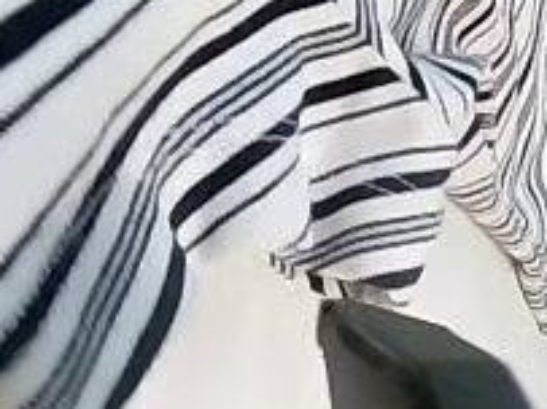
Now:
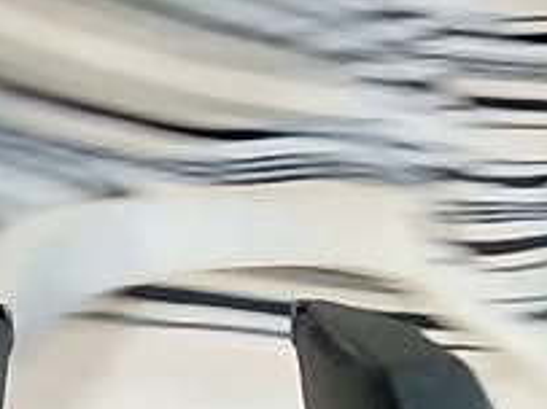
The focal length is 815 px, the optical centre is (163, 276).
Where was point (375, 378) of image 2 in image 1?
on the gripper
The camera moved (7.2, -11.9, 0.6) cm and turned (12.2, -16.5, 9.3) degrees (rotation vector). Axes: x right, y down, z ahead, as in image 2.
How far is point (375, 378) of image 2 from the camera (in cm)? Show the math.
Match in image 1: it moves with the camera, so can't triangulate
Depth ≈ 7.1 cm
